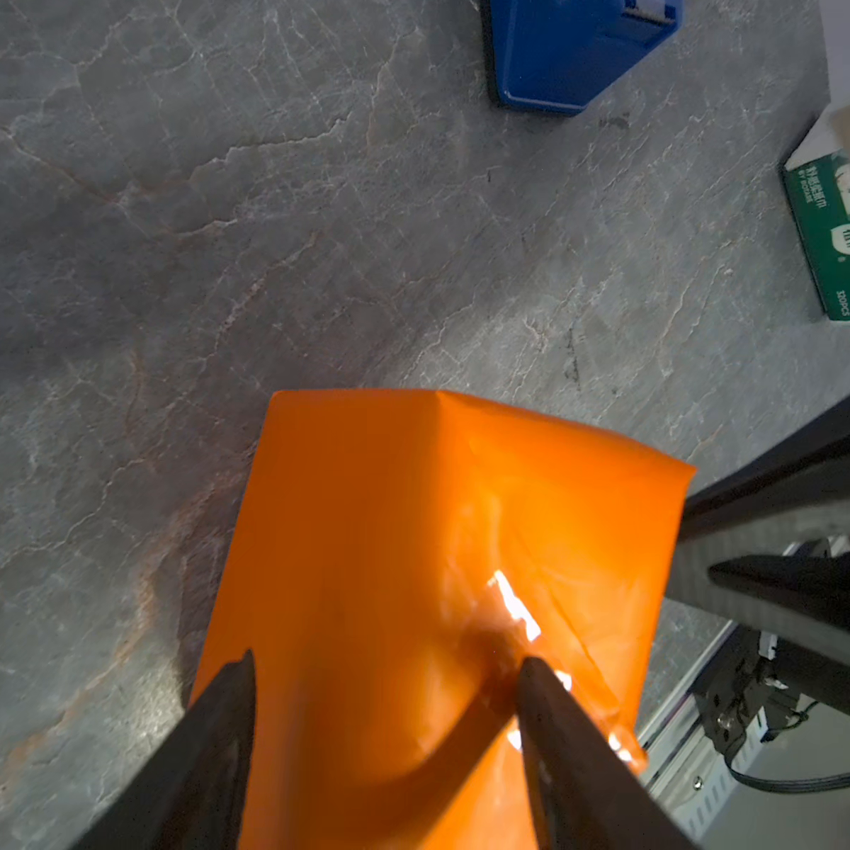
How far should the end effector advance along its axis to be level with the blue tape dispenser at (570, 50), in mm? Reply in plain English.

In the pointing direction, the distance still to close between the jaws and the blue tape dispenser at (570, 50) is 191 mm.

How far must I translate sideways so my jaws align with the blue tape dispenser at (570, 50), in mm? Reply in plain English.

The left/right gap between the gripper fingers and the blue tape dispenser at (570, 50) measures 88 mm to the right.

